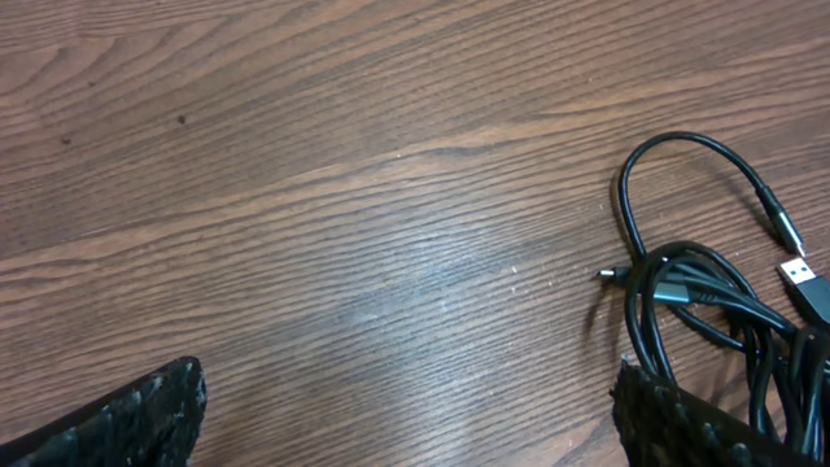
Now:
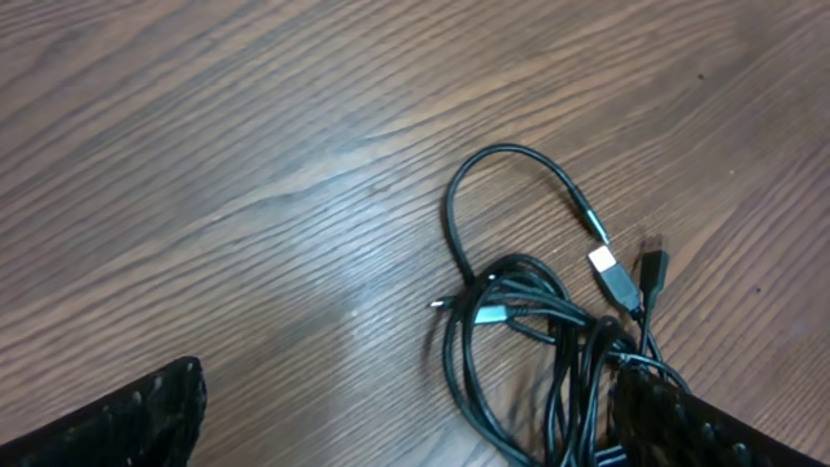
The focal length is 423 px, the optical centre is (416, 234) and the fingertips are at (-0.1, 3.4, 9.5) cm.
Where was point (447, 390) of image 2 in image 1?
[611, 373]
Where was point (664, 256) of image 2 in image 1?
out of view
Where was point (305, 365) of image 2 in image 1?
[460, 308]
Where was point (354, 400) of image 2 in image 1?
[505, 358]
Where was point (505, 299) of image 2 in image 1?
[685, 281]
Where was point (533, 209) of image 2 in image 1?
[711, 207]
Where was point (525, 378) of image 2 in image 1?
[702, 385]
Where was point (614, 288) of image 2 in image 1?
[815, 304]
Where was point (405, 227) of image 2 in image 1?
[573, 198]
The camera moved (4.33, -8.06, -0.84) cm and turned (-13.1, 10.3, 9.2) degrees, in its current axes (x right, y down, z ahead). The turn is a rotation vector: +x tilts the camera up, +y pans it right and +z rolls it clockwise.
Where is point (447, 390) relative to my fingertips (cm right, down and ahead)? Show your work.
Match in image 1: (611, 373)
Lens distortion: small
With the camera's turn undone = (611, 373) rotated by (13.1, -10.3, -9.2) degrees = (530, 243)
Parallax in y = 243 - 390 = -147 px
Pixels from centre = 243 - 234 = 9 px
Depth = (focal length × move down - pixels from centre × move ahead) / parallax = (423 × (-8.06) - 9 × (-0.84)) / (-147) = (-3409.38 - (-7.56)) / (-147) = -3401.82 / (-147) = 23.1 cm
Right of the camera = (x - centre x) × depth / focal length = (447 - 416) × 23.1 / 423 = 1.7 cm
Down from the camera = (y - centre y) × depth / focal length = (390 - 234) × 23.1 / 423 = 8.5 cm
Offset = (right, down, depth) - fingertips = (1.7, 8.5, 23.1) - (-0.1, 3.4, 9.5) = (1.8, 5.1, 13.6) cm
Would closing now pinch that exact spot? no
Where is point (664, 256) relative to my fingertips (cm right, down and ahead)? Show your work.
Match in image 1: out of view, so can't triangulate
Depth ≈ 26.2 cm
Right of the camera = (x - centre x) × depth / focal length = (664 - 416) × 26.2 / 423 = 15.4 cm
Down from the camera = (y - centre y) × depth / focal length = (256 - 234) × 26.2 / 423 = 1.4 cm
Offset = (right, down, depth) - fingertips = (15.4, 1.4, 26.2) - (-0.1, 3.4, 9.5) = (15.5, -2.0, 16.7) cm
Would closing now pinch that exact spot? no
